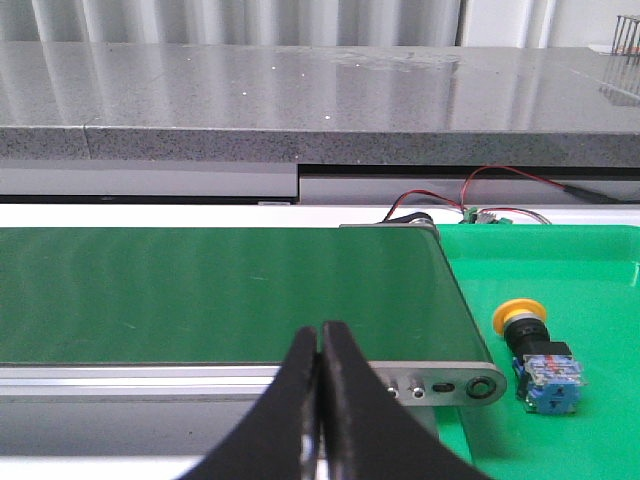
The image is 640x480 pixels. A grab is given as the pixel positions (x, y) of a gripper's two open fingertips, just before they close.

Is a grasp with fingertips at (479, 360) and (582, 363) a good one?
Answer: Yes

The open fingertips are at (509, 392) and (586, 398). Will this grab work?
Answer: Yes

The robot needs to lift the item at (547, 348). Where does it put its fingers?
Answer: [[486, 363], [585, 373]]

